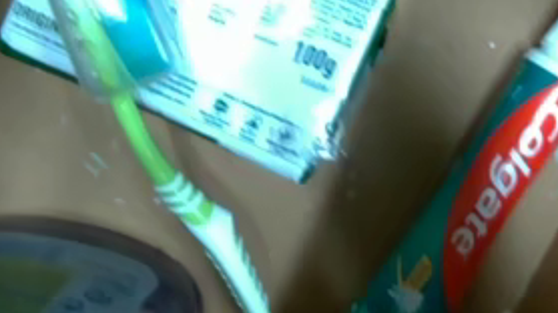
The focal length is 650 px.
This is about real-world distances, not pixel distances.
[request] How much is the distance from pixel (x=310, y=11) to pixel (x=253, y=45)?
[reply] 0.015 m
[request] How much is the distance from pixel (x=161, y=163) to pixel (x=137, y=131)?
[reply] 0.011 m
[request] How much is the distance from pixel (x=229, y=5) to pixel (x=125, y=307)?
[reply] 0.079 m
